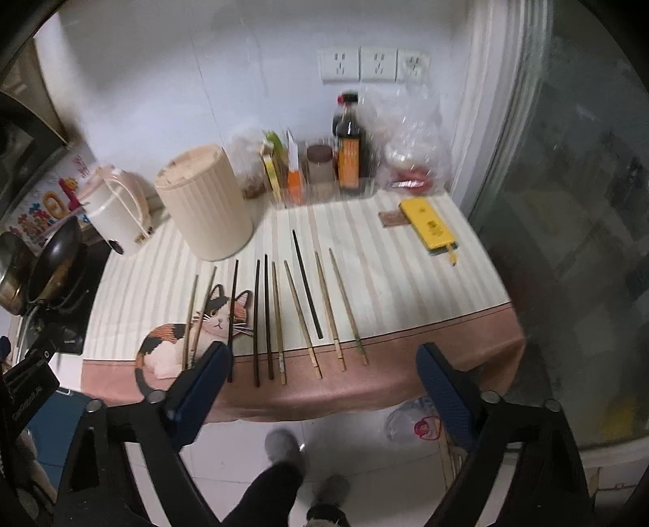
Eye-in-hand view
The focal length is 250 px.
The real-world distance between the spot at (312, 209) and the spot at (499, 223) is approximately 439 millimetres.
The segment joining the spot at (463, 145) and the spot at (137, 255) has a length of 781 millimetres.
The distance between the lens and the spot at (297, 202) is 496 millimetres.
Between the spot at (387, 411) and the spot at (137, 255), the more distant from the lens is the spot at (387, 411).
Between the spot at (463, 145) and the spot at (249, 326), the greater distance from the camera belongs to the spot at (463, 145).
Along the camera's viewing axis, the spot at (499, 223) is 476 millimetres out.
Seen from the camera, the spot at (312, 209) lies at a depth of 503 millimetres.
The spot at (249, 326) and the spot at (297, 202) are 269 millimetres apart.
